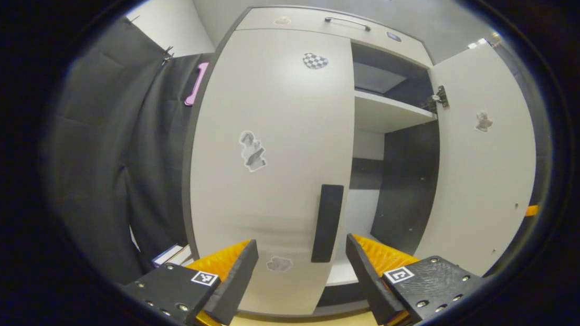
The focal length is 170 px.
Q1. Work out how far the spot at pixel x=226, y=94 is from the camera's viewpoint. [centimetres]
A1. 22.7 centimetres

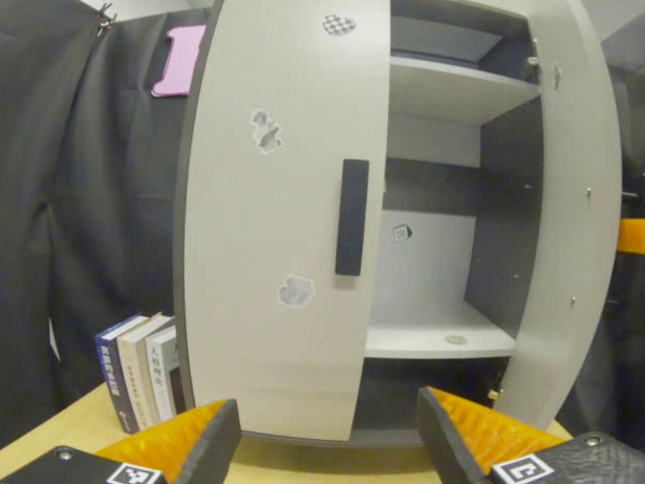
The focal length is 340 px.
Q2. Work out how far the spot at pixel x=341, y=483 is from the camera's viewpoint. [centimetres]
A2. 43.3 centimetres

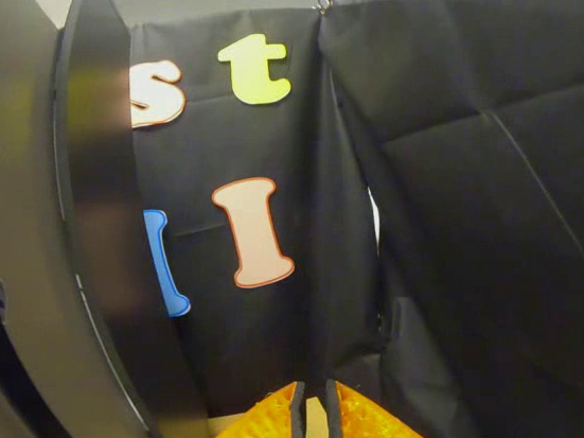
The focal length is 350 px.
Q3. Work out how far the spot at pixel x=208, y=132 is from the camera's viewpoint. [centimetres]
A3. 84.1 centimetres

